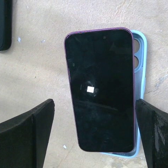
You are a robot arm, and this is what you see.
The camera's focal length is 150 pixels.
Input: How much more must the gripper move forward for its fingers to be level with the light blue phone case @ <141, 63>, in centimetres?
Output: ~4 centimeters
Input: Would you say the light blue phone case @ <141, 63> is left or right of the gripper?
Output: right
